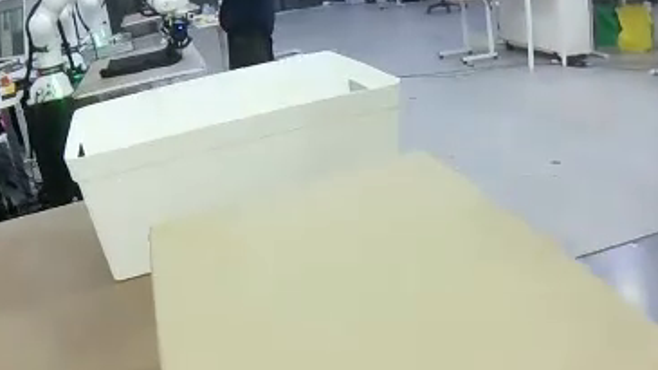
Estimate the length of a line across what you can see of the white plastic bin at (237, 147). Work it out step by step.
Actual span ≈ 33.4 cm
Opposite edges: (87, 201), (399, 82)
Span in pixels = √((399 − 87)² + (201 − 82)²) = 334 px
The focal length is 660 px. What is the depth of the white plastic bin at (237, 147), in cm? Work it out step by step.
Depth = focal length × actual span ÷ span in pixels = 660 × 33.4 ÷ 334 = 66.0 cm
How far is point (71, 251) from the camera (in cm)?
76.7
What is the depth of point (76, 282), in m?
0.692
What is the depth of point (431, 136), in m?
3.848
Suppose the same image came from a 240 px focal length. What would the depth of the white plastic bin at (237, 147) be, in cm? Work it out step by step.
Depth = focal length × actual span ÷ span in pixels = 240 × 33.4 ÷ 334 = 24.0 cm
